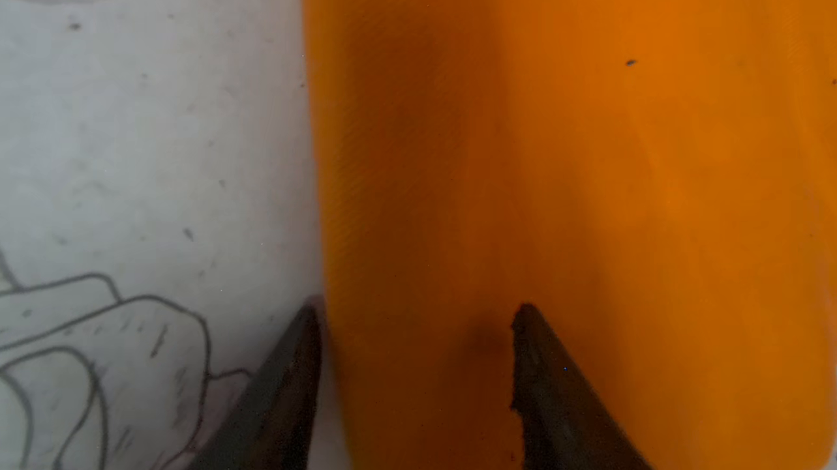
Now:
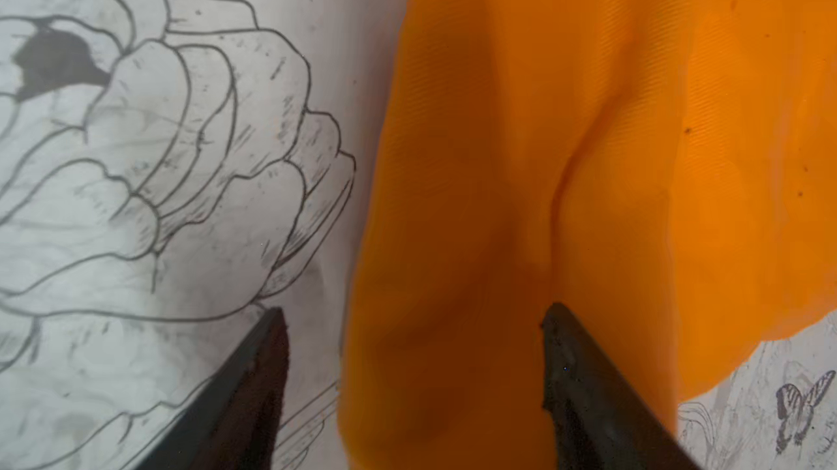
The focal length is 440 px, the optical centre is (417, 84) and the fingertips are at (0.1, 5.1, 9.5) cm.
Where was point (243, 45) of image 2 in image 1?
[103, 330]
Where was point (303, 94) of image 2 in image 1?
[201, 360]
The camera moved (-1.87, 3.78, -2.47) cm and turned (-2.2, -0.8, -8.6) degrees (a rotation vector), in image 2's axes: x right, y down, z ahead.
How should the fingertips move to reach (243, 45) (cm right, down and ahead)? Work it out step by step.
Match in image 1: (103, 330)
Lens distortion: small
Corrected for the turn = (103, 330) rotated by (2.2, 0.8, 8.6) degrees = (87, 259)
Disparity in y = 259 − 45 = 214 px
Pixels from centre = 259 − 84 = 175 px
Depth = (focal length × move down − pixels from centre × move ahead) ÷ disparity = (440 × 3.78 − 175 × (-2.47)) ÷ 214 = (1663.2 − (-432.25)) ÷ 214 = 2095.45 ÷ 214 = 9.8 cm
Right of the camera = (x − centre x) × depth ÷ focal length = (243 − 417) × 9.8 ÷ 440 = -3.9 cm
Down from the camera = (y − centre y) × depth ÷ focal length = (45 − 84) × 9.8 ÷ 440 = -0.9 cm
From the fingertips = (right, down, depth) − fingertips = (-3.9, -0.9, 9.8) − (0.1, 5.1, 9.5) = (-4.0, -6.0, 0.3) cm
Between the fingers? no
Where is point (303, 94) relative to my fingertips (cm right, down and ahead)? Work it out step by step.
Match in image 1: (201, 360)
Lens distortion: small
Corrected for the turn = (201, 360) rotated by (2.2, 0.8, 8.6) degrees = (177, 302)
Disparity in y = 302 − 94 = 208 px
Pixels from centre = 302 − 84 = 218 px
Depth = (focal length × move down − pixels from centre × move ahead) ÷ disparity = (440 × 3.78 − 218 × (-2.47)) ÷ 208 = (1663.2 − (-538.46)) ÷ 208 = 2201.66 ÷ 208 = 10.6 cm
Right of the camera = (x − centre x) × depth ÷ focal length = (303 − 417) × 10.6 ÷ 440 = -2.7 cm
Down from the camera = (y − centre y) × depth ÷ focal length = (94 − 84) × 10.6 ÷ 440 = 0.2 cm
From the fingertips = (right, down, depth) − fingertips = (-2.7, 0.2, 10.6) − (0.1, 5.1, 9.5) = (-2.8, -4.9, 1.1) cm
Between the fingers? no
